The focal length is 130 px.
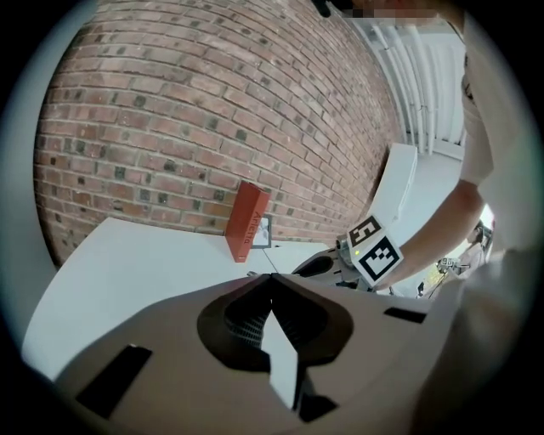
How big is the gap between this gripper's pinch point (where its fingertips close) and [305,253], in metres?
0.617

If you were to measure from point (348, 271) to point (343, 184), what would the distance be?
827mm

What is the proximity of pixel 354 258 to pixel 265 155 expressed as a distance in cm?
47.3

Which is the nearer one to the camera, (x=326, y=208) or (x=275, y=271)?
(x=275, y=271)

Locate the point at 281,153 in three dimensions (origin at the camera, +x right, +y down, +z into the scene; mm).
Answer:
(45, -268, 516)

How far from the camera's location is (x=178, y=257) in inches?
12.52

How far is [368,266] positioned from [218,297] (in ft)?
0.607

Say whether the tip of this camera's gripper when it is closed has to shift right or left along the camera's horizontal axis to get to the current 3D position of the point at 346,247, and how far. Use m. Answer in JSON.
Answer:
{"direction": "right", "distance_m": 0.125}

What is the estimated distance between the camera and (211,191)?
0.446 meters

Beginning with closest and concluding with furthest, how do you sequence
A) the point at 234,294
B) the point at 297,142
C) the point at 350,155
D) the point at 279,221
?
the point at 234,294 < the point at 297,142 < the point at 279,221 < the point at 350,155

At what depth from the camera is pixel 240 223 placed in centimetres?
42.4

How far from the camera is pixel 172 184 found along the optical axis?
369 millimetres

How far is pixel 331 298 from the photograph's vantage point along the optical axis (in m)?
0.061

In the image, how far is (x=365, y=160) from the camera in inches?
34.22

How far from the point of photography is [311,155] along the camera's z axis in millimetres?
594

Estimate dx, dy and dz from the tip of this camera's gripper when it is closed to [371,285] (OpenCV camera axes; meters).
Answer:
(0.140, 0.049, 0.039)

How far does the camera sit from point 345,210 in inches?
38.99

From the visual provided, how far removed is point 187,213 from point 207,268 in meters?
0.226

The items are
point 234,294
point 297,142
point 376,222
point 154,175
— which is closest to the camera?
point 234,294

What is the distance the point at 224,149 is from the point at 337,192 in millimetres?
749

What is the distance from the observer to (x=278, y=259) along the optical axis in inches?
20.73

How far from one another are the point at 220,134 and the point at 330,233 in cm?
101.0

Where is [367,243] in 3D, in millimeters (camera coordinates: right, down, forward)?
(132, 38, 150)

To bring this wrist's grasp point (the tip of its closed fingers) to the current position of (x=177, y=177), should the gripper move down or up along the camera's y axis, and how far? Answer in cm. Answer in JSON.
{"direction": "up", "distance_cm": 18.5}

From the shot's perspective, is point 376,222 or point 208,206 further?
point 208,206

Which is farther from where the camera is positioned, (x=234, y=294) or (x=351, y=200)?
(x=351, y=200)

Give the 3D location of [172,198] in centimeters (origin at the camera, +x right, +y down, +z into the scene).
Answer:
(-34.5, -6.2, 38.6)
